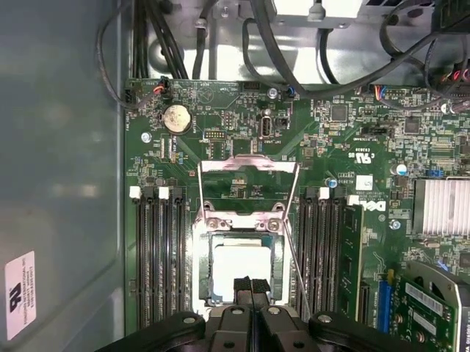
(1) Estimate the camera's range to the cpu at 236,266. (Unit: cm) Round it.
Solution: 22 cm
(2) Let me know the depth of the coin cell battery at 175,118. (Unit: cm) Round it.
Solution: 21 cm
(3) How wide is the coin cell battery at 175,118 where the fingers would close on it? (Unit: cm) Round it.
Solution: 2 cm
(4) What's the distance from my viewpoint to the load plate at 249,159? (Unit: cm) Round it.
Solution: 22 cm
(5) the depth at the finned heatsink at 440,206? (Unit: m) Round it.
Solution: 0.22 m
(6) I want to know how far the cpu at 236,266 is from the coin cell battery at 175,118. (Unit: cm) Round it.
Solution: 12 cm
